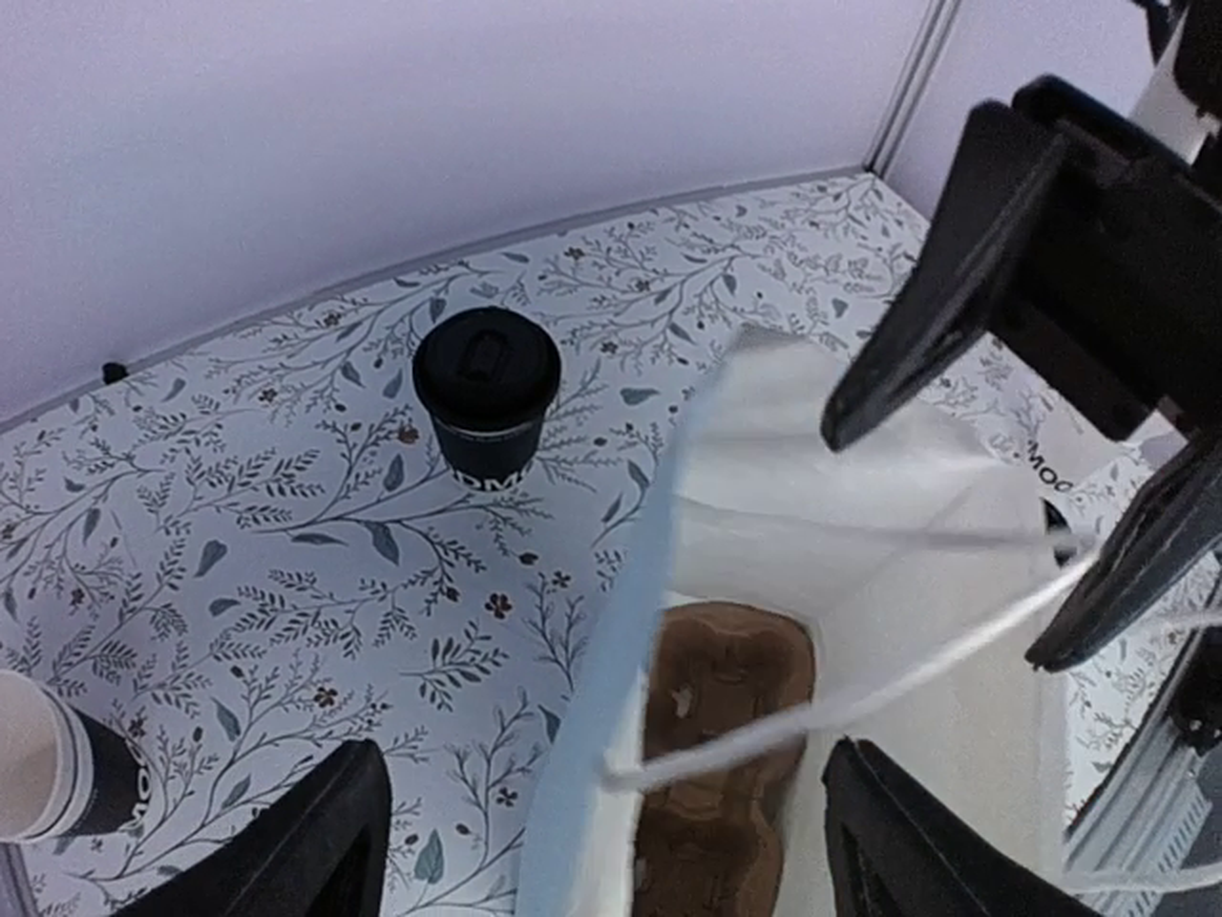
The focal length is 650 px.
is the takeout coffee cup at x=485, y=367 thinner than 5 cm across
Yes or no?

No

Say the depth of the takeout coffee cup at x=485, y=367. Use centimetres. Number only.

37.0

